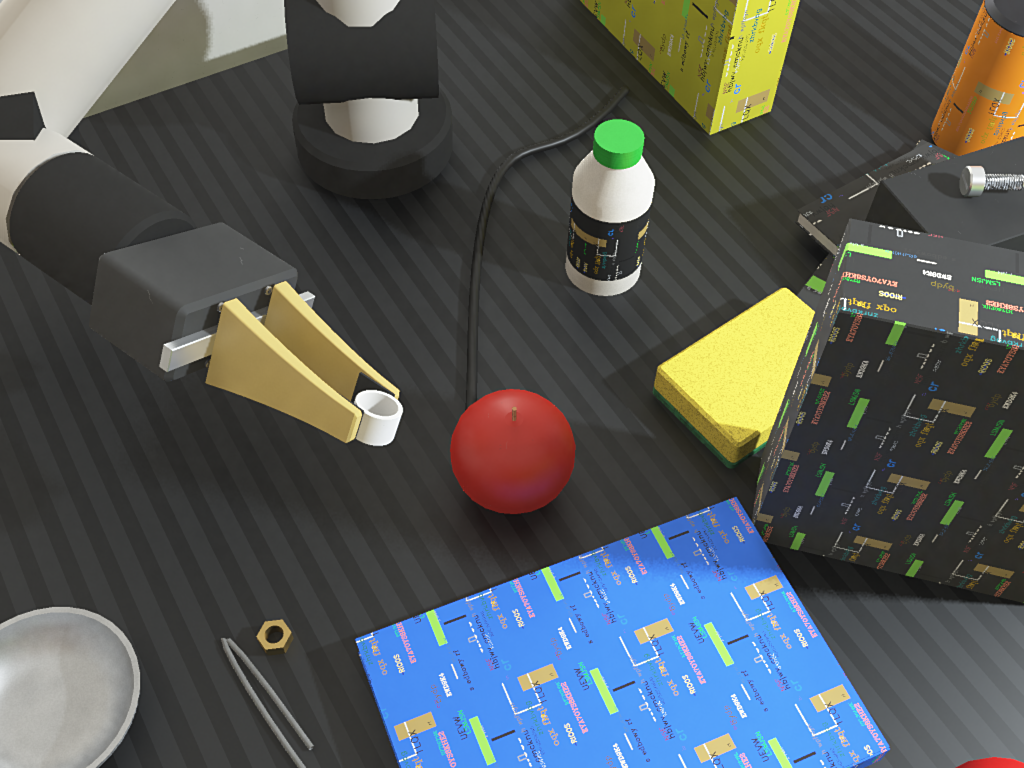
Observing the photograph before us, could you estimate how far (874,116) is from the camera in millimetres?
873

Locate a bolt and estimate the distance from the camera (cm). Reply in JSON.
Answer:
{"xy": [983, 181], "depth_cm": 69.7}

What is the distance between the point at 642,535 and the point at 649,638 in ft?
0.201

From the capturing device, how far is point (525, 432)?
0.617 metres

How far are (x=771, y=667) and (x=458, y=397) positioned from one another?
0.249 metres

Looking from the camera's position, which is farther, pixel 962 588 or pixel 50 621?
pixel 962 588

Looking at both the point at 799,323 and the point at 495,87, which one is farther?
the point at 495,87

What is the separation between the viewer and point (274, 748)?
0.578 meters

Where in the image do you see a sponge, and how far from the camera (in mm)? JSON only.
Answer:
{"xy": [737, 377], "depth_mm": 688}

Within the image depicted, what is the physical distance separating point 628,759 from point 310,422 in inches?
8.98

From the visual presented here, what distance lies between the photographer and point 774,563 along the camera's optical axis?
62.5 centimetres

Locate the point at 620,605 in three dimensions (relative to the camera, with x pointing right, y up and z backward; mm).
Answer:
(58, -119, -608)

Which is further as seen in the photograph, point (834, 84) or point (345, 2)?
point (834, 84)

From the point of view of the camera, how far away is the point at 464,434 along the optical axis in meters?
0.627

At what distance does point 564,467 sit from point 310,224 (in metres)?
0.286

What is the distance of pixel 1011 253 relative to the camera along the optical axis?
50.9cm

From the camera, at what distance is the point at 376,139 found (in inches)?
31.13

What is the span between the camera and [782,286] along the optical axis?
2.521 feet

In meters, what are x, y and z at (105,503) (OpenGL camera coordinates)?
(-0.237, -0.070, -0.659)
